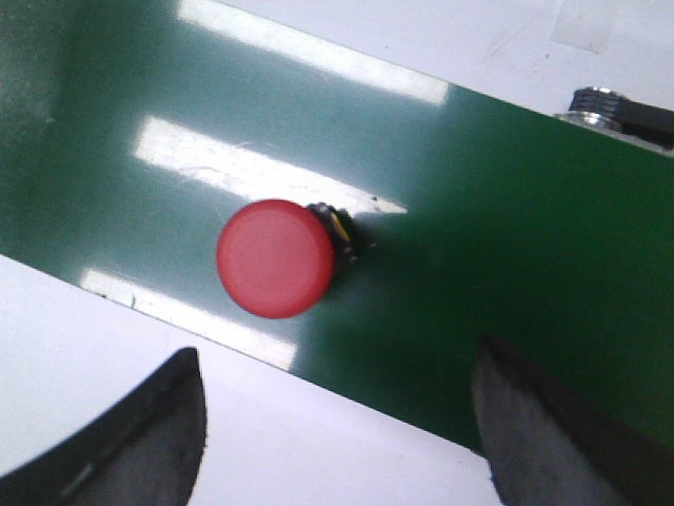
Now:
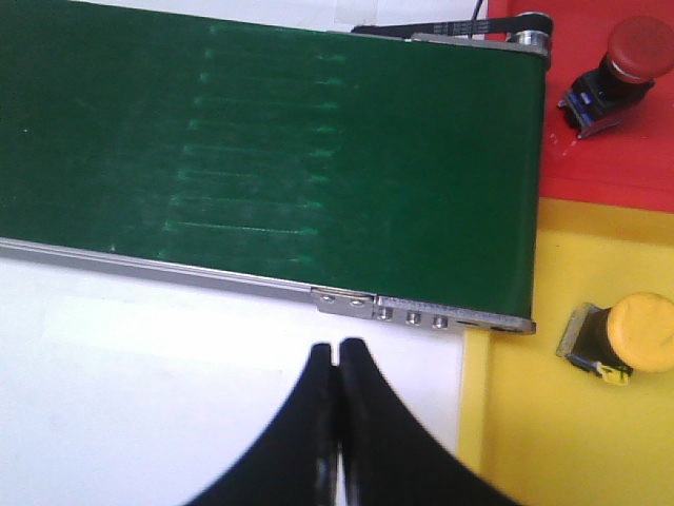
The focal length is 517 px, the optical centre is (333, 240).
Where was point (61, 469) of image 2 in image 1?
hidden
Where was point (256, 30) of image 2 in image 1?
[466, 98]
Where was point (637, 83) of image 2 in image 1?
out of view
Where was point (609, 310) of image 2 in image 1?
out of view
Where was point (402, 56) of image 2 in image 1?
[659, 178]
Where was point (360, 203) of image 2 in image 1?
[552, 367]
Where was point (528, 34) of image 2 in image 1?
out of view
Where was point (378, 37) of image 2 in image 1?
[632, 140]
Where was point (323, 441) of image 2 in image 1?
on the gripper
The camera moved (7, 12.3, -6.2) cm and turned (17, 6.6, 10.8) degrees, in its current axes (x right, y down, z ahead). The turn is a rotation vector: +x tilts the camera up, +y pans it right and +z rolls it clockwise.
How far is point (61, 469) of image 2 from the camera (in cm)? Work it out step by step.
Match in image 1: hidden, so can't triangulate
Estimated depth ≈ 31.1 cm
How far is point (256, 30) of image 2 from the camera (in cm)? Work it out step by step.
Match in image 1: (466, 98)
Lens distortion: small
Corrected for the turn = (466, 98) rotated by (-17, -6.6, -10.8) degrees = (387, 240)
Parallax in y = 240 - 30 = 210 px
Pixels from centre = 240 - 240 = 0 px
Depth = (focal length * move down - pixels from centre * move ahead) / parallax = (517 * 12.3 - 0 * (-6.2)) / 210 = (6359.1 - 0) / 210 = 6359.1 / 210 = 30.3 cm
